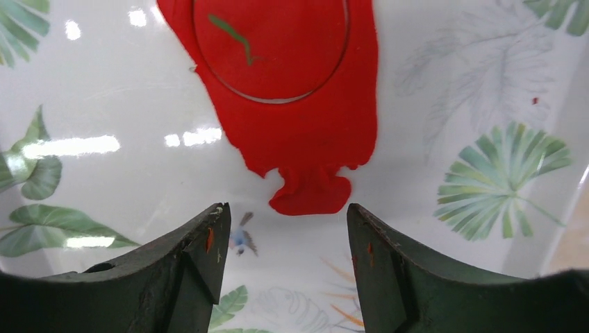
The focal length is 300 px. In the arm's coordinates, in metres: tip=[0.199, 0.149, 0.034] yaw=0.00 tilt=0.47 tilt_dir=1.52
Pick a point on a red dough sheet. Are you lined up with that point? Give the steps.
Red dough sheet: at (283, 53)
Going straight down, the gripper lands at: (286, 195)
Offset right in the image ~ -0.001 m
Offset up in the image ~ 0.072 m
Image right, in the arm's axes = (cos(yaw), sin(yaw)) = (cos(0.00), sin(0.00)) = (1.000, 0.000)
Image up, in the arm's axes = (-sin(yaw), cos(yaw)) = (0.000, 1.000)
Move = offset right * image right + offset up * image up = -0.001 * (1.000, 0.000) + 0.072 * (0.000, 1.000) = (-0.001, 0.072) m
Goal = tip + move = (0.199, 0.149) + (-0.001, 0.072) = (0.198, 0.221) m
Length of the move = sqrt((-0.001)**2 + 0.072**2) = 0.072 m
Lined up (within 0.02 m)? 0.072 >= 0.02, so no
